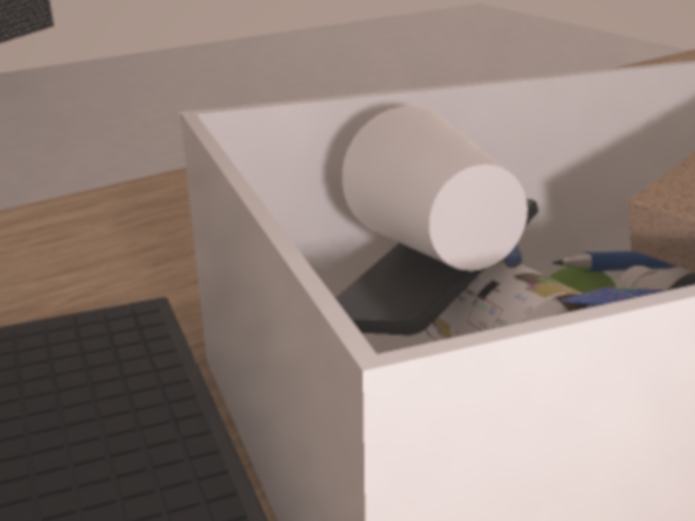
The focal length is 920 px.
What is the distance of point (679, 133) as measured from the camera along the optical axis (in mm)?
670

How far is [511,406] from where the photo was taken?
32.0cm

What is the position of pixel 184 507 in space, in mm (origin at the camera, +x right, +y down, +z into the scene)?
(-81, 123, 465)

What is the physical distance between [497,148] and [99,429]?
12.19 inches

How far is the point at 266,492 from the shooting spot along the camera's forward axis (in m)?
0.492

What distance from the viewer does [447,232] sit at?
45.8cm

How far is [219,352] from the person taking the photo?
1.848 feet

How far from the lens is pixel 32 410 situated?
0.545m

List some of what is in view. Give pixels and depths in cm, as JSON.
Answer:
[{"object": "cup", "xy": [432, 189], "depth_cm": 45.4}]

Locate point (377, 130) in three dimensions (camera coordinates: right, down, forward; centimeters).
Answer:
(1.7, -7.3, 51.9)

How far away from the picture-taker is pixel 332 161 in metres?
0.583

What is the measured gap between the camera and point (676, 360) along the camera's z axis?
13.40 inches
